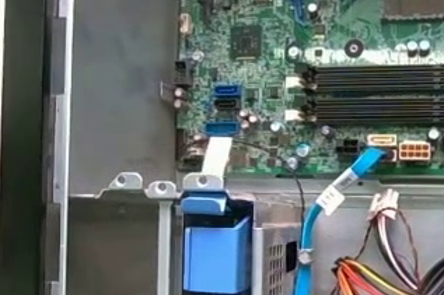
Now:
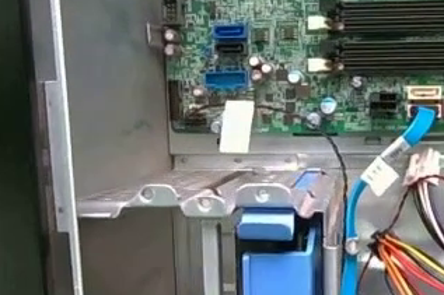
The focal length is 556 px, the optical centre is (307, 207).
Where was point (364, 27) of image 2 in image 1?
[334, 87]
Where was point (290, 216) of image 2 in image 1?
[223, 198]
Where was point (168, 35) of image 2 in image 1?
[177, 92]
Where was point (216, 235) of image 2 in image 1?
[170, 217]
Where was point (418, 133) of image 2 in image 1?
[364, 165]
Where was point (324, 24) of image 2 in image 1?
[298, 83]
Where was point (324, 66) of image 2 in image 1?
[298, 116]
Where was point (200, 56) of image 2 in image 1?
[203, 110]
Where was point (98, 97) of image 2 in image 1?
[110, 129]
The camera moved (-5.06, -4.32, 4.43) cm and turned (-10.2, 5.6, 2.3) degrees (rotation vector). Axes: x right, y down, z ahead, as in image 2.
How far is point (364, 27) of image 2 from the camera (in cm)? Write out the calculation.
Same point in image 1: (334, 87)
Lens distortion: small
With the camera's turn undone = (334, 87) rotated by (10.2, -5.6, -2.3) degrees = (272, -22)
Parallax in x = 272 - 364 = -92 px
Pixels from centre = 272 - 307 = -35 px
Depth = (focal length × move right - pixels from centre × move ahead) / parallax = (556 × (-5.06) - (-35) × 4.43) / (-92) = (-2813.36 - (-155.05)) / (-92) = -2658.31 / (-92) = 28.9 cm
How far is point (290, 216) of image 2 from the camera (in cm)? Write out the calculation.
Same point in image 1: (223, 198)
Lens distortion: small
With the camera's turn undone = (223, 198) rotated by (10.2, -5.6, -2.3) degrees = (162, 101)
Parallax in x = 162 - 290 = -128 px
Pixels from centre = 162 - 307 = -145 px
Depth = (focal length × move right - pixels from centre × move ahead) / parallax = (556 × (-5.06) - (-145) × 4.43) / (-128) = (-2813.36 - (-642.35)) / (-128) = -2171.01 / (-128) = 17.0 cm
